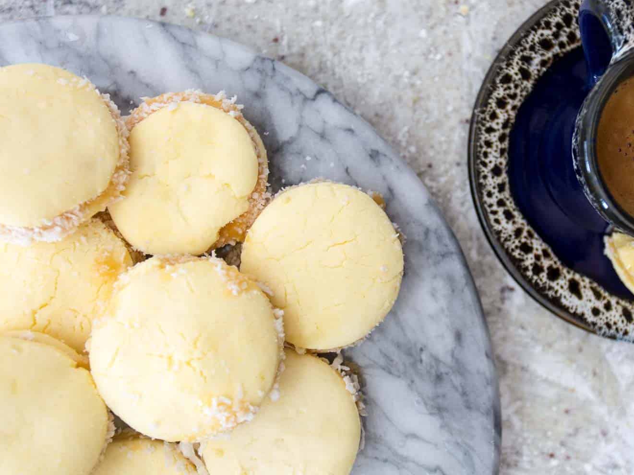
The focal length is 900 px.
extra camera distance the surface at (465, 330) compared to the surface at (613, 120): 1.9 inches
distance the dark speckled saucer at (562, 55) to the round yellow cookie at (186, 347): 6.7 inches
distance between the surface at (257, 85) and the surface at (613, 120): 5.3 inches
